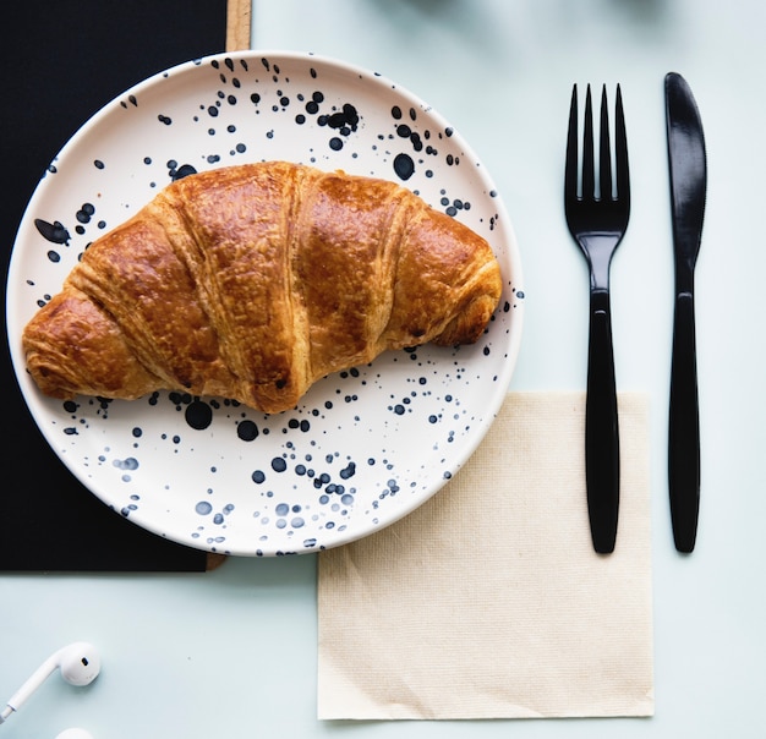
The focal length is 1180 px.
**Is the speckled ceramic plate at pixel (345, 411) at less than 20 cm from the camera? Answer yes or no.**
No.

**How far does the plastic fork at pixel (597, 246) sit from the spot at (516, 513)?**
10.6 cm.

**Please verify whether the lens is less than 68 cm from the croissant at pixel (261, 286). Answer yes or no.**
Yes.

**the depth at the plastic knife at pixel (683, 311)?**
44.7 cm.

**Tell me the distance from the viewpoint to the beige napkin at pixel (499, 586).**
44.5 cm.

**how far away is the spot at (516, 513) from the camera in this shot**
44.6 cm.

